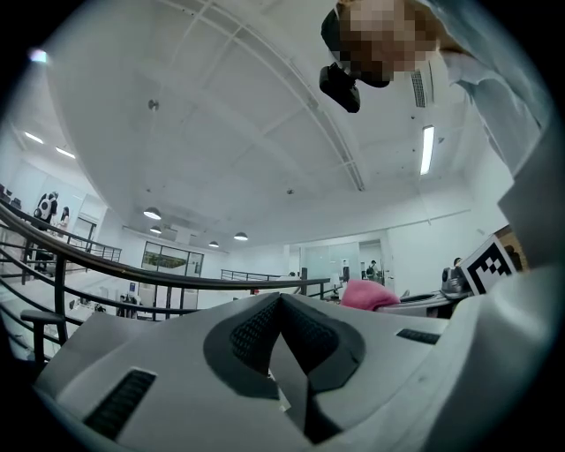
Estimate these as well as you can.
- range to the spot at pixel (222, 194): 411.5 centimeters
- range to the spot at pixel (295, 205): 462.3 centimeters
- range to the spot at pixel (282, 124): 210.5 centimeters
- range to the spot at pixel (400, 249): 263.6 centimeters
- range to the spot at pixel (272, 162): 299.8 centimeters
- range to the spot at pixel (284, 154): 277.4 centimeters
